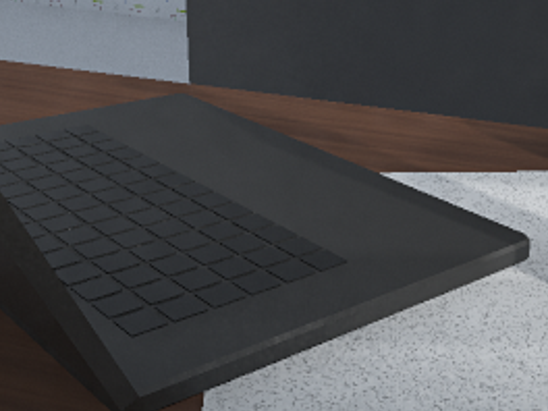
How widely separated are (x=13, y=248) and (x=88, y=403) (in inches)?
3.47

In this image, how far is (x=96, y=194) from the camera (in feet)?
1.757

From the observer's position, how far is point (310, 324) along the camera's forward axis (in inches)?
15.75

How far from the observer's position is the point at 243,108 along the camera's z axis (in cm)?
73.1

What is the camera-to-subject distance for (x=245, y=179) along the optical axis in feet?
1.827

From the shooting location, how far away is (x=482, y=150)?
63.9cm

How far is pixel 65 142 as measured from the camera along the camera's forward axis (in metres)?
0.618

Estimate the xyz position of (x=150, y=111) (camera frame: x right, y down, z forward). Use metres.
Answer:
(-0.084, -0.065, 0.683)

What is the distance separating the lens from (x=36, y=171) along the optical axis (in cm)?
57.0

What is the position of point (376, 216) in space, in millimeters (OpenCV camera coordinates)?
(53, 6, 504)

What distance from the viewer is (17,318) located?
42.4 centimetres

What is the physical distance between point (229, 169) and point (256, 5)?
1.935 ft

